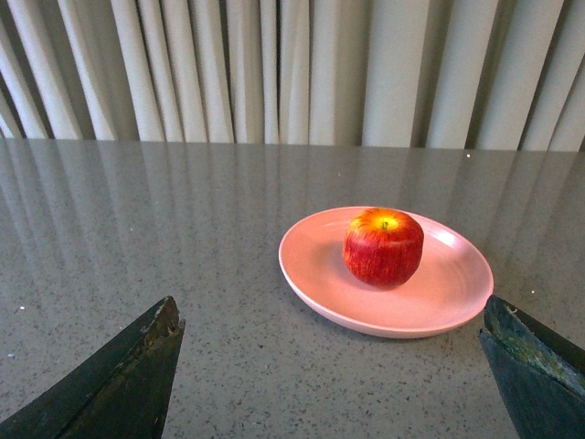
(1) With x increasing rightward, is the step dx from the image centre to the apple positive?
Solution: Yes
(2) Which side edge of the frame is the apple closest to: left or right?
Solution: Right
